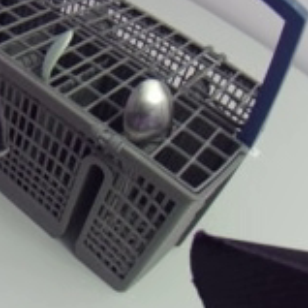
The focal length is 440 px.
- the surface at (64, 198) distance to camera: 28.3 cm
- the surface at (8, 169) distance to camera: 30.3 cm
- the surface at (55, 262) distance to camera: 30.1 cm
